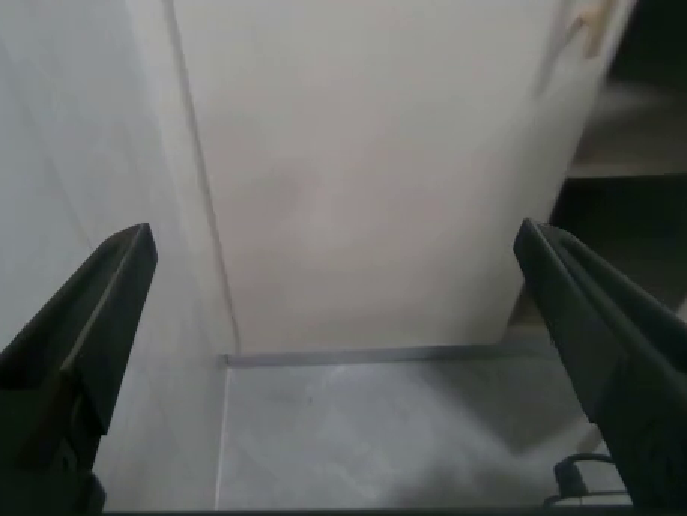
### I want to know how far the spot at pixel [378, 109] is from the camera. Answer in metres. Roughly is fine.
0.47

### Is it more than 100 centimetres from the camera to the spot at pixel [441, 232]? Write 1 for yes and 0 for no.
0

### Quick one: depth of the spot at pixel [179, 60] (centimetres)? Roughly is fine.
43

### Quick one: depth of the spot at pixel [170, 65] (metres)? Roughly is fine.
0.43

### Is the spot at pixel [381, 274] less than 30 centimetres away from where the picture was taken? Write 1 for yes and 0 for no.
0

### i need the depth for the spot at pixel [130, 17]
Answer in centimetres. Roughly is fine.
38

